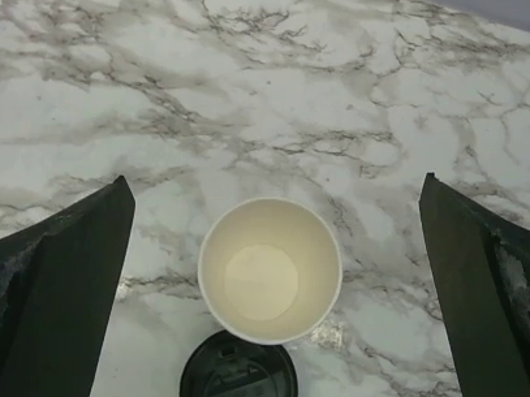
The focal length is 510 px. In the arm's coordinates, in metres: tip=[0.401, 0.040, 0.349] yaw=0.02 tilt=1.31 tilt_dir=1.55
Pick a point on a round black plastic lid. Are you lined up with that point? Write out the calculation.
Round black plastic lid: pixel (237, 389)
Going straight down, the gripper lands at: (230, 309)
Error right in the image ~ 0.008 m
Error up in the image ~ -0.063 m
Image right, in the arm's axes = (cos(yaw), sin(yaw)) = (cos(0.02), sin(0.02)) = (1.000, 0.020)
Image up, in the arm's axes = (-sin(yaw), cos(yaw)) = (-0.020, 1.000)
Move = error right * image right + error up * image up = 0.008 * (1.000, 0.020) + (-0.063) * (-0.020, 1.000) = (0.009, -0.063) m
New position = tip + move = (0.401, 0.040) + (0.009, -0.063) = (0.410, -0.023) m
Distance to move = sqrt(0.009**2 + (-0.063)**2) = 0.064 m
Lined up (within 0.02 m)? 0.064 >= 0.02, so no
